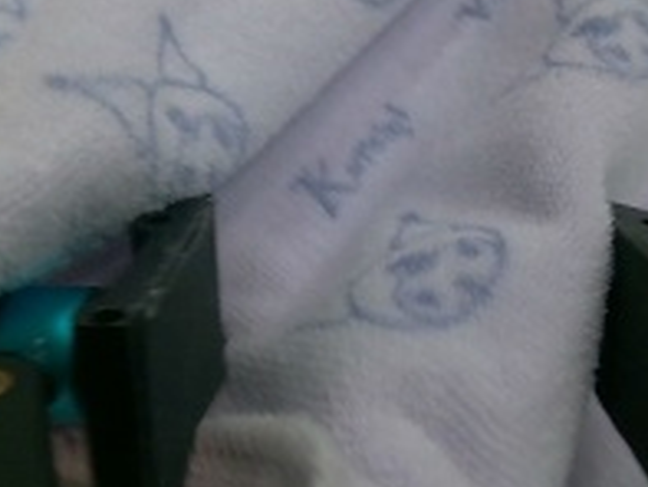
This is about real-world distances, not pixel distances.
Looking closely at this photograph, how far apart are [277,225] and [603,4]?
64mm

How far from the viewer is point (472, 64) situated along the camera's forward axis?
122 millimetres

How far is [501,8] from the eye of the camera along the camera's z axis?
5.04 inches

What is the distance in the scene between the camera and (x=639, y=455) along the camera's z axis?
0.268ft

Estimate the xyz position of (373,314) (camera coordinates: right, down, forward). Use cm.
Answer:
(0.6, 0.9, 8.7)

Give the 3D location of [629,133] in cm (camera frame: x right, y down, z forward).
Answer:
(4.4, -1.6, 10.2)

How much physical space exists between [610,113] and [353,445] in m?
0.059

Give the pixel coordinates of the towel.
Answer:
[488, 103]

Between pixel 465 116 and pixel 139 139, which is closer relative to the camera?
pixel 139 139

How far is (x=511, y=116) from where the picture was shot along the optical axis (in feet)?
0.329

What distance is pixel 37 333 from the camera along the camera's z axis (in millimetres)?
76

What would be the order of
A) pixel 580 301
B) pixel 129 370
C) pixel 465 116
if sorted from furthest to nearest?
1. pixel 465 116
2. pixel 580 301
3. pixel 129 370

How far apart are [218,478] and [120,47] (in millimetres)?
54

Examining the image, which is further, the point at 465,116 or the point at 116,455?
the point at 465,116

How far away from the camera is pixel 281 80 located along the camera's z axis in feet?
0.315

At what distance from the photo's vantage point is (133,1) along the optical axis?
0.093m

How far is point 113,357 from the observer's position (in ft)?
0.219
